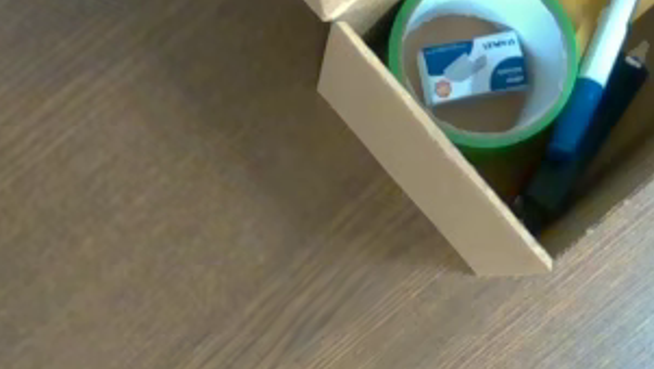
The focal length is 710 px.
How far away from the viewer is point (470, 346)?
0.38 metres

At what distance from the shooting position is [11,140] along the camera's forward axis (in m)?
0.38

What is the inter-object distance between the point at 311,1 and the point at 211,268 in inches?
6.04

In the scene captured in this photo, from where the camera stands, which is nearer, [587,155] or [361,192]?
[587,155]

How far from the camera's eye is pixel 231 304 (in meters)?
0.37

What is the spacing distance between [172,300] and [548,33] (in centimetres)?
23.4

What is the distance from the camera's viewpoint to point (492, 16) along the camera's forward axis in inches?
15.44

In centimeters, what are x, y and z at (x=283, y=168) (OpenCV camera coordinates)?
(-2.4, -0.8, 38.6)

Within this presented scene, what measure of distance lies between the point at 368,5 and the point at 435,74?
7.7 cm

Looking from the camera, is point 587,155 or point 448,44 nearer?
point 587,155

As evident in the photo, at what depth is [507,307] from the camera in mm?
382

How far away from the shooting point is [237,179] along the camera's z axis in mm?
383

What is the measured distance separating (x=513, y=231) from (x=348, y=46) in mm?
100

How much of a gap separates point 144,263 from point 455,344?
0.564 ft

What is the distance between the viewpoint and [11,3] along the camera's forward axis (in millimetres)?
391

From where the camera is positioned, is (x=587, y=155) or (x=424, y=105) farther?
(x=424, y=105)

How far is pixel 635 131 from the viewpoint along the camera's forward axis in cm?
39.1

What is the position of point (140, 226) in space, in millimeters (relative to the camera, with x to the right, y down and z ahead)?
(-102, 23, 376)

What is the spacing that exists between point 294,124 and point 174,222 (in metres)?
0.08

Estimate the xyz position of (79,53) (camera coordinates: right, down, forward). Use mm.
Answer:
(-138, -73, 389)

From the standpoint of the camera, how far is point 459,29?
39.9 centimetres
